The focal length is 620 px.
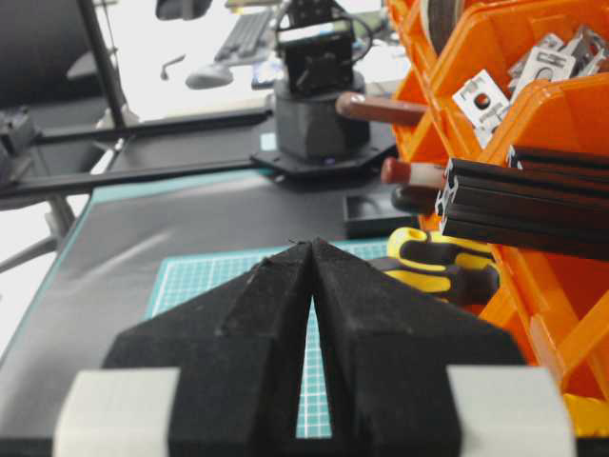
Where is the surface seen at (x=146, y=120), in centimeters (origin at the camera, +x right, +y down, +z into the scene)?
(-25.2, -19.0, 100.7)

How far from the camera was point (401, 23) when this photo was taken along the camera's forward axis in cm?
44.8

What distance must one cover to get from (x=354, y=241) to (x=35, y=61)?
1514 millimetres

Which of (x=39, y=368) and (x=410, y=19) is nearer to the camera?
(x=410, y=19)

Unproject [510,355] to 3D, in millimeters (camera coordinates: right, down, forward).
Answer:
(25, 14, 75)

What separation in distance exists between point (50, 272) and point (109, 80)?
0.362m

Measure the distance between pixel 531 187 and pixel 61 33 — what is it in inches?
70.98

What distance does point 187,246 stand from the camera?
646 millimetres

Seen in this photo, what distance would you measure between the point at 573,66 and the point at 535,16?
0.183 ft

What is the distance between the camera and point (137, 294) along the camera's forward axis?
59.1 centimetres

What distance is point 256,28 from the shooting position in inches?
54.68

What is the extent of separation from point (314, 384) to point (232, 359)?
39.7 centimetres

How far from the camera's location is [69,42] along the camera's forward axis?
1.752 metres

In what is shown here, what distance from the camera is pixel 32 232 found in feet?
6.247

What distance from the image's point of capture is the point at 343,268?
0.122m

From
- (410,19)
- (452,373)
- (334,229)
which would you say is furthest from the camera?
(334,229)

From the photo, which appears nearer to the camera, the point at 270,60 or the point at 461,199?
the point at 461,199

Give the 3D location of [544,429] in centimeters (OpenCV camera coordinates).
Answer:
(2.5, 2.0, 6.4)

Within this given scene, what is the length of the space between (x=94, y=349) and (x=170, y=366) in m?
0.496

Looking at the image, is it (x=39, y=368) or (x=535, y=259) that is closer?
(x=535, y=259)

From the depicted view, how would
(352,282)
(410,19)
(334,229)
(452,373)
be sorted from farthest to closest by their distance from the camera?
(334,229) → (410,19) → (352,282) → (452,373)

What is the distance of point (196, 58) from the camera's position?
129.4cm

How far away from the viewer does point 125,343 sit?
0.078m
